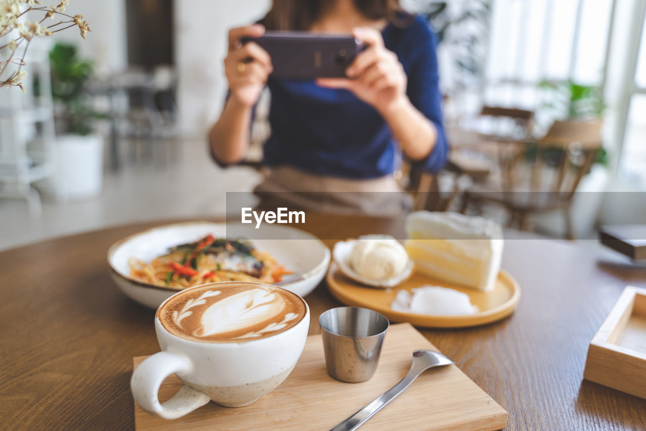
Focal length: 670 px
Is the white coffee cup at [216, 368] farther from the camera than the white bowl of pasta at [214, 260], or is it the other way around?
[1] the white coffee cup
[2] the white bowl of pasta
[2]
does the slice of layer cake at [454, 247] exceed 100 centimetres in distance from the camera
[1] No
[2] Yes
[1]
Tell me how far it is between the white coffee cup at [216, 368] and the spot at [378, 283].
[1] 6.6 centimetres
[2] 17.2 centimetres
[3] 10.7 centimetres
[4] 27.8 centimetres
[4]
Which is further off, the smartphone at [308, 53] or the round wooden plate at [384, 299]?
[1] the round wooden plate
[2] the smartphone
[2]
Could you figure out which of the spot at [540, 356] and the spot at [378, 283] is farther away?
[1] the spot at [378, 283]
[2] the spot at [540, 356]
[1]
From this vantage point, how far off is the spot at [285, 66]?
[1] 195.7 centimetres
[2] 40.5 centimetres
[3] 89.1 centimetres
[3]
